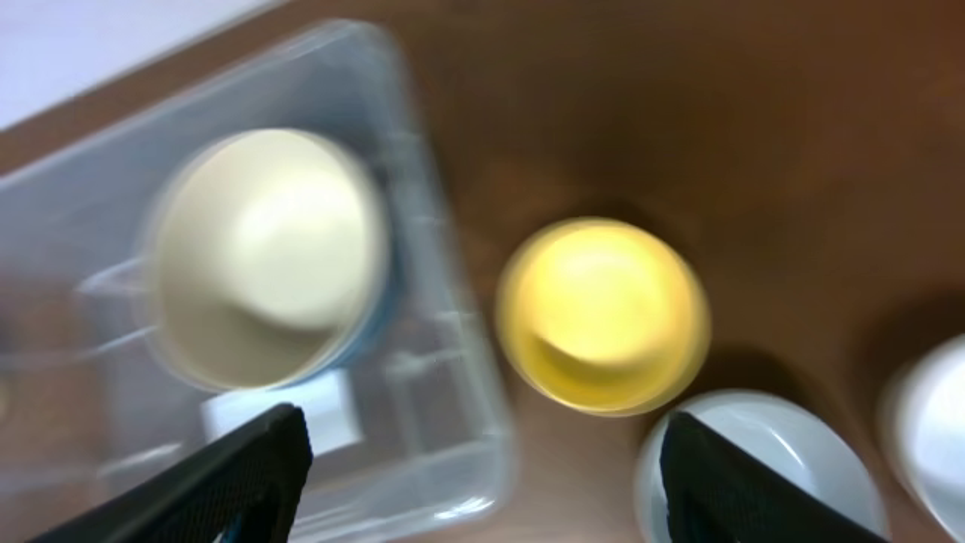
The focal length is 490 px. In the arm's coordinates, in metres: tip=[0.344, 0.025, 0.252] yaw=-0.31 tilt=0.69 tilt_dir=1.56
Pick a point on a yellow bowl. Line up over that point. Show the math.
Yellow bowl: at (600, 302)
Where the gripper would land: (564, 402)
Gap right in the picture ≈ 0.025 m
Gap up in the picture ≈ 0.068 m
Picture right, in the arm's axes = (cos(yaw), sin(yaw)) = (cos(-0.31), sin(-0.31)) = (0.952, -0.305)
Picture up, in the arm's axes = (-sin(yaw), cos(yaw)) = (0.305, 0.952)
Move = gap right × picture right + gap up × picture up = 0.025 × (0.952, -0.305) + 0.068 × (0.305, 0.952) = (0.045, 0.057) m
New position = tip + move = (0.344, 0.025) + (0.045, 0.057) = (0.389, 0.082) m
Distance to move = √(0.045² + 0.057²) = 0.073 m
Lined up before moving (within 0.02 m)? 0.073 ≥ 0.02, so no
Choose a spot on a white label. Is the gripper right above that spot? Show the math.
White label: at (320, 394)
Where the gripper would land: (564, 402)
Gap right in the picture ≈ -0.192 m
Gap up in the picture ≈ 0.002 m
Picture right, in the arm's axes = (cos(yaw), sin(yaw)) = (cos(-0.31), sin(-0.31)) = (0.952, -0.305)
Picture up, in the arm's axes = (-sin(yaw), cos(yaw)) = (0.305, 0.952)
Move = gap right × picture right + gap up × picture up = -0.192 × (0.952, -0.305) + 0.002 × (0.305, 0.952) = (-0.182, 0.060) m
New position = tip + move = (0.344, 0.025) + (-0.182, 0.060) = (0.162, 0.085) m
Distance to move = √((-0.182)² + 0.060²) = 0.192 m
Lined up (within 0.02 m)? 0.192 ≥ 0.02, so no
